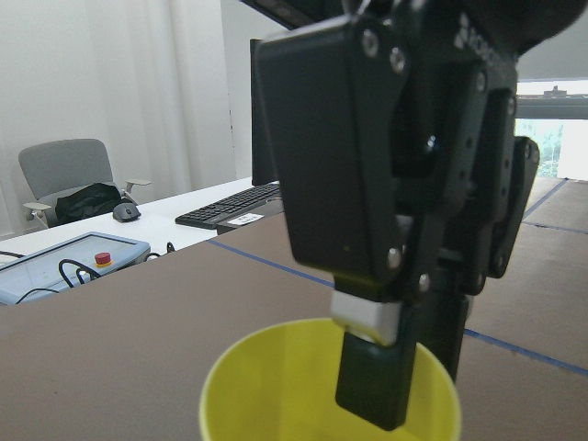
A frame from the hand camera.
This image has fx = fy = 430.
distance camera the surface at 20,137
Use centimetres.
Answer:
215.7 centimetres
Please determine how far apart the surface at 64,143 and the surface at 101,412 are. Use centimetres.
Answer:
217.9 centimetres
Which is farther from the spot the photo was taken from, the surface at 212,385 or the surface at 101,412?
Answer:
the surface at 101,412
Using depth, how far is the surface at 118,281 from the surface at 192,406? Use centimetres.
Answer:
30.4 centimetres
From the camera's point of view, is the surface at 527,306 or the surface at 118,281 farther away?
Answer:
the surface at 118,281
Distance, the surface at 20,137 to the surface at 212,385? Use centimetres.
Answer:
249.5 centimetres
